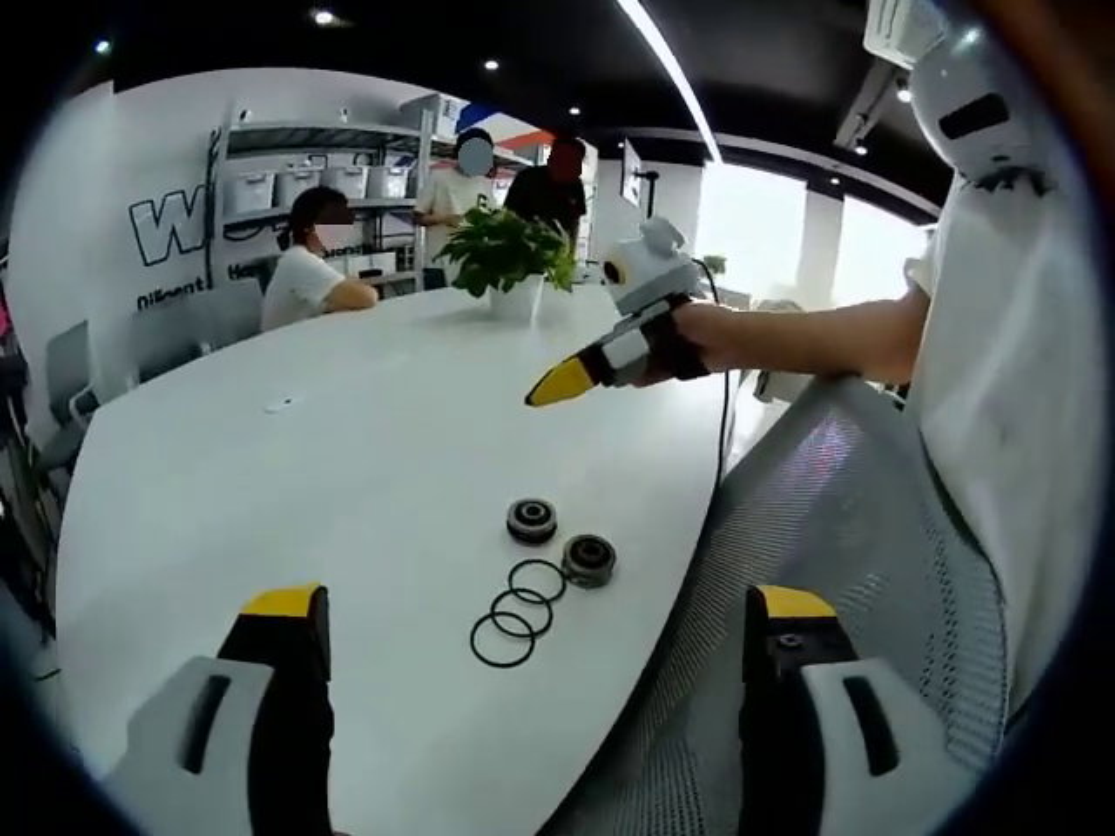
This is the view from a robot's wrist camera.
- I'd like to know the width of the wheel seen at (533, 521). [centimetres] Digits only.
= 4.0
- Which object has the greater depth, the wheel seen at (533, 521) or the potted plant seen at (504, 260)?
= potted plant
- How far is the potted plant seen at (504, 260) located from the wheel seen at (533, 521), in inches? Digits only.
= 29.8
